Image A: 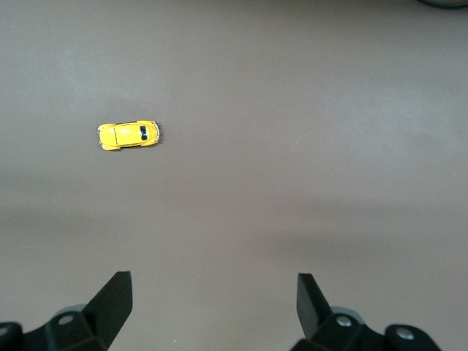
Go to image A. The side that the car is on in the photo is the left.
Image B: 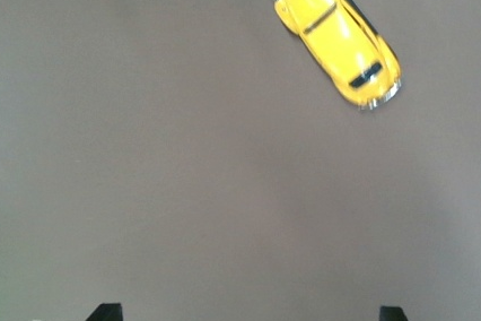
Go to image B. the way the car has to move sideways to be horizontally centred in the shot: left.
